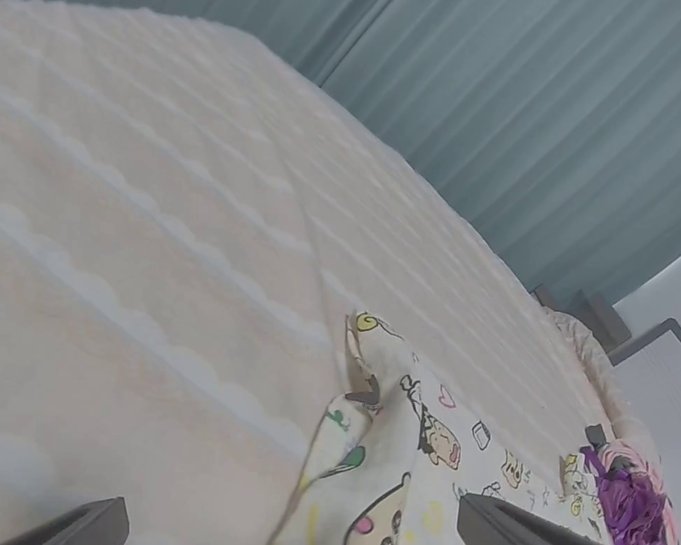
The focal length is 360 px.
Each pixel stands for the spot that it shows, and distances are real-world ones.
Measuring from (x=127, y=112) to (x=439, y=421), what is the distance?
1.164 feet

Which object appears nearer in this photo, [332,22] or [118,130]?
[118,130]

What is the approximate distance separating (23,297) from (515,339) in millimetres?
732

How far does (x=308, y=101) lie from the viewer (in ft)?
2.588

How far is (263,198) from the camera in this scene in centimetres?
31.7

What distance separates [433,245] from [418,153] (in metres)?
0.873

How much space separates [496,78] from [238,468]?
1.498 meters

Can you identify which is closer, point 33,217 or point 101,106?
point 33,217

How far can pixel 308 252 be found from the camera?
30.3cm

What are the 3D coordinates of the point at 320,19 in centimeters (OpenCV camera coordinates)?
(-4.9, -91.2, 119.8)

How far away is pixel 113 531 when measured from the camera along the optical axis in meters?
0.069

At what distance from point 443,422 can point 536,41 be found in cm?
145.3

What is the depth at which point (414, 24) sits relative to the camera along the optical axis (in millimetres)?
1180

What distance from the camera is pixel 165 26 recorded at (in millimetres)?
550

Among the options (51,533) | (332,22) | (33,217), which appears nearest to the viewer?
(51,533)

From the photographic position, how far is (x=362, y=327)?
0.264m

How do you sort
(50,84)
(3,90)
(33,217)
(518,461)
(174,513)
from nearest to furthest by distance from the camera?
1. (174,513)
2. (33,217)
3. (3,90)
4. (50,84)
5. (518,461)

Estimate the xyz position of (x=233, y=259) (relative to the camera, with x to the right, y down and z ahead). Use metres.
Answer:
(-0.069, -0.010, 0.233)

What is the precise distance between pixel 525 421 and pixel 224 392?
0.430 m

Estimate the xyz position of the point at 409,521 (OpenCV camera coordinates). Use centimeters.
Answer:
(4.2, 13.6, 17.4)

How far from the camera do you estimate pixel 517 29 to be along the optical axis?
1.146m

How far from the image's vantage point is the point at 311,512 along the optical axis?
0.133 meters

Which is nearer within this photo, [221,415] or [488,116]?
[221,415]
